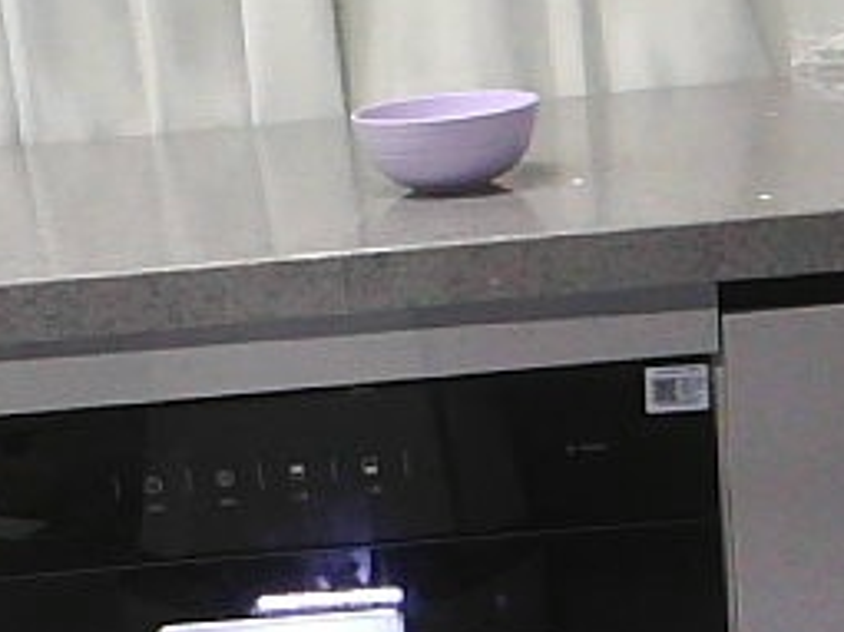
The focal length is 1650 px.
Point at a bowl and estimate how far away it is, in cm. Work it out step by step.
Position in the image: (448, 143)
Edge pixels: (367, 148), (529, 135)
Size in pixels = √((529 − 367)² + (148 − 135)²) = 163 px
True size ≈ 11.0 cm
Distance = focal length × true size ÷ size in pixels = 1650 × 11.0 ÷ 163 = 111.3 cm
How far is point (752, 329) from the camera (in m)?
1.01
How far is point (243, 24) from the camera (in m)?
1.60
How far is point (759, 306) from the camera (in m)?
1.00
